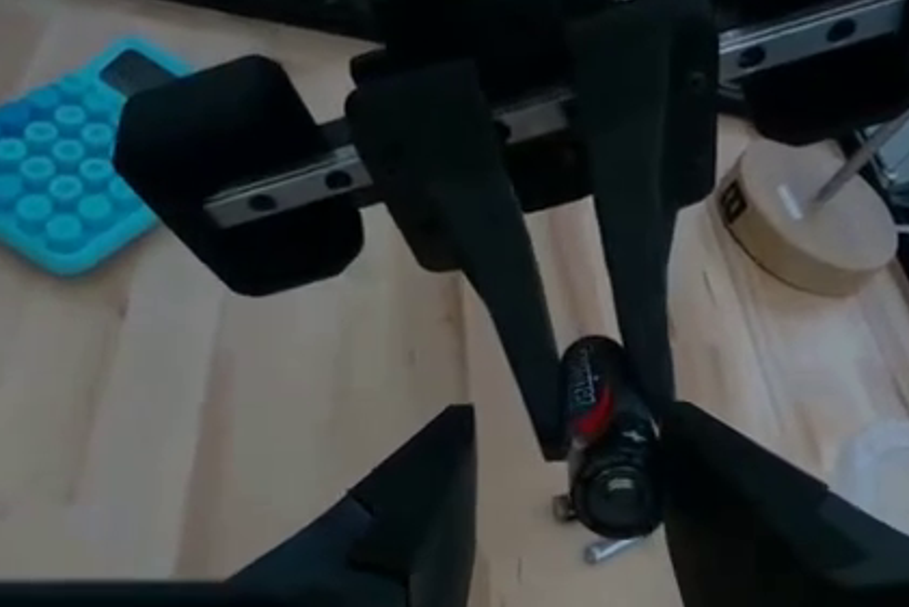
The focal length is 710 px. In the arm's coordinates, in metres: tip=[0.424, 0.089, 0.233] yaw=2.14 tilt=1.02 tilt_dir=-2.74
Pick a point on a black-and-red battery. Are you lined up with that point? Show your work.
Black-and-red battery: at (605, 415)
Where the gripper would land if lowered vertically: (555, 429)
Gap right in the picture ≈ 0.005 m
Gap up in the picture ≈ -0.001 m
Picture right, in the arm's axes = (cos(yaw), sin(yaw)) = (cos(2.14), sin(2.14)) = (-0.539, 0.842)
Picture up, in the arm's axes = (-sin(yaw), cos(yaw)) = (-0.842, -0.539)
Move = gap right × picture right + gap up × picture up = 0.005 × (-0.539, 0.842) + (-0.001) × (-0.842, -0.539) = (-0.002, 0.005) m
Goal = tip + move = (0.424, 0.089) + (-0.002, 0.005) = (0.422, 0.094) m
Length of the move = √((-0.002)² + 0.005²) = 0.005 m
Lined up (within 0.02 m)? 0.005 < 0.02, so yes
